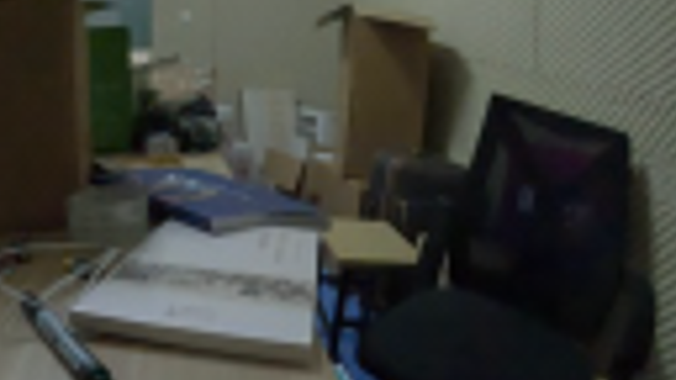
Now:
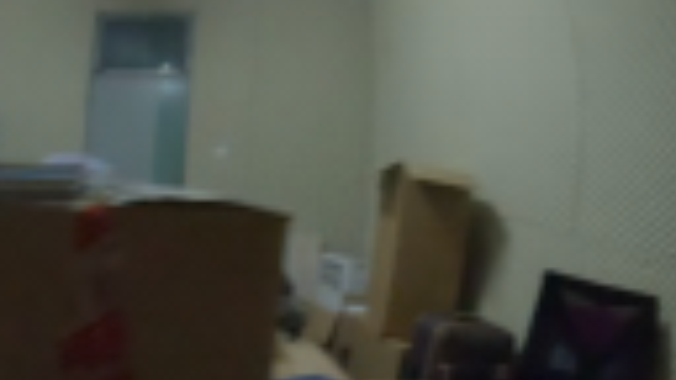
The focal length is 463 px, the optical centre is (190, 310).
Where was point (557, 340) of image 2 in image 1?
[506, 164]
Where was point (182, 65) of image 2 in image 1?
out of view
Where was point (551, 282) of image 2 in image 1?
[500, 105]
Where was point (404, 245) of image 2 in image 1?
[357, 84]
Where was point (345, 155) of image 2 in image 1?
[316, 14]
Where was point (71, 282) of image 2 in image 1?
out of view
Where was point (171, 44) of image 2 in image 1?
out of view
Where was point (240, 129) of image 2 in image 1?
out of view
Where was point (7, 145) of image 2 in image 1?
out of view
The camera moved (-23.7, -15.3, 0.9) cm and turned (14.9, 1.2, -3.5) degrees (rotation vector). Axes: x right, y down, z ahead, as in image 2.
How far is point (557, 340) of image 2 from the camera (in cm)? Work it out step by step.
Same point in image 1: (506, 164)
Lens distortion: too large to triangulate
Estimated depth ≈ 98.8 cm
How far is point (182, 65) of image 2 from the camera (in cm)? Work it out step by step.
Same point in image 1: out of view, so can't triangulate
Estimated depth ≈ 345.9 cm
